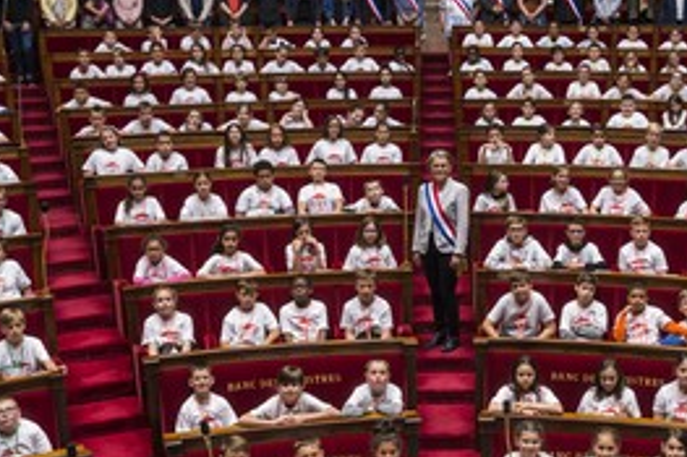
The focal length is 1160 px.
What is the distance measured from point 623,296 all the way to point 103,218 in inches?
131

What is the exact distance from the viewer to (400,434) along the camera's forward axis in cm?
504

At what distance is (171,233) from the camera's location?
675cm

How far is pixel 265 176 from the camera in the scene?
7.13 m

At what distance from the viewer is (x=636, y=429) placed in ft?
15.8

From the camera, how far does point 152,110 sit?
850 cm

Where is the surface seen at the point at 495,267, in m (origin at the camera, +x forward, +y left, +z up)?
(6.34, -0.84, -0.22)

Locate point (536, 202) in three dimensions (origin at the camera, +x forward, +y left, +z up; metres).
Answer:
(7.52, -1.27, 0.17)

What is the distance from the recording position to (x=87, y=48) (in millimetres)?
10535

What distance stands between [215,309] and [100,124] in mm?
2439

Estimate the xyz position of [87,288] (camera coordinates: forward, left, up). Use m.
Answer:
(7.05, 1.53, -0.37)

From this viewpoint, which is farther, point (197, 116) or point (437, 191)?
point (197, 116)

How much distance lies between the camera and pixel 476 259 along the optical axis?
6739 mm

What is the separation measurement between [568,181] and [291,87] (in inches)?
131

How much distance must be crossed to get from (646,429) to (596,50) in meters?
5.61

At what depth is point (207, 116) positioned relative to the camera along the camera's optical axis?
884cm

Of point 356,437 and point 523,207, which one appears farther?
point 523,207

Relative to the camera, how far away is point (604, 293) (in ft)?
20.1

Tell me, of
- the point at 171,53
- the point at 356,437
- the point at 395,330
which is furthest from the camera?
the point at 171,53

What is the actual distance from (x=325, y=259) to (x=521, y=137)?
219 centimetres

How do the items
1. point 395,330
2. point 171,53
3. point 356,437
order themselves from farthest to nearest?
point 171,53, point 395,330, point 356,437

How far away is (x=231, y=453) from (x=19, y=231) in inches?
119

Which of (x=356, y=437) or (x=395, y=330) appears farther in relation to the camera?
(x=395, y=330)
